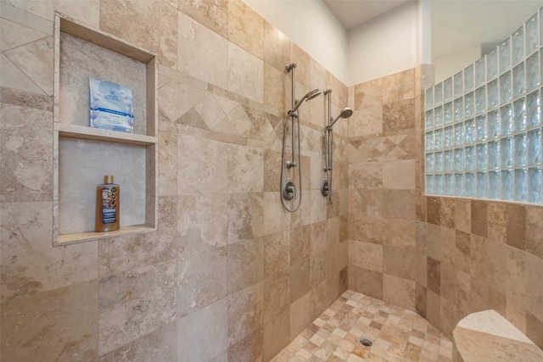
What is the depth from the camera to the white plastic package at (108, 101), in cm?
79.3
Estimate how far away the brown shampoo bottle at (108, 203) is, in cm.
78.1
